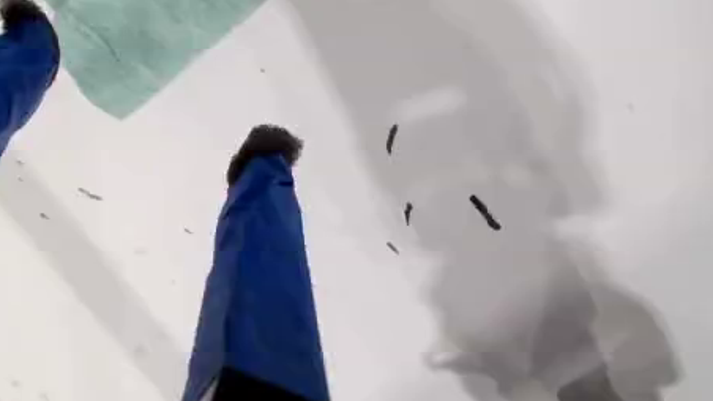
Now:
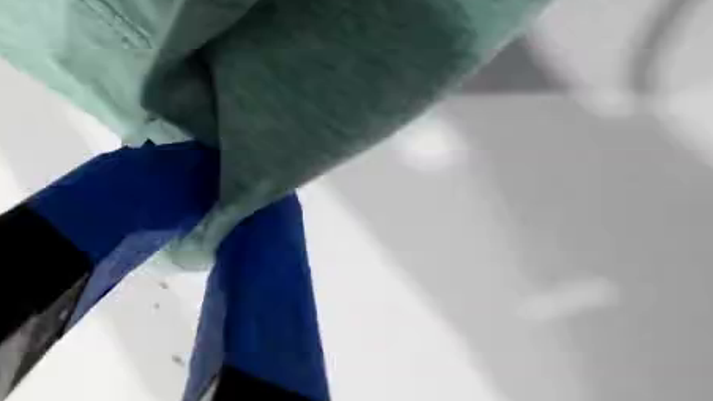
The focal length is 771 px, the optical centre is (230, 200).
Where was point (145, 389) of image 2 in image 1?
[28, 212]
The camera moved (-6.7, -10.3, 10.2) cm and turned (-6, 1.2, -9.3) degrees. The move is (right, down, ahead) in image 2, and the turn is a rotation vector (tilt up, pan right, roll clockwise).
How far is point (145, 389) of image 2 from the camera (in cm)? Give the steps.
Same point in image 1: (28, 212)
Lens distortion: small
Corrected for the turn = (28, 212) rotated by (6, -1.2, 9.3) degrees = (17, 97)
Parallax in y = 97 - 389 = -292 px
Pixels from centre = 97 - 200 = -103 px
Depth = (focal length * move down - pixels from centre * move ahead) / parallax = (771 * (-10.3) - (-103) * 10.2) / (-292) = (-7941.3 - (-1050.6)) / (-292) = -6890.7 / (-292) = 23.6 cm
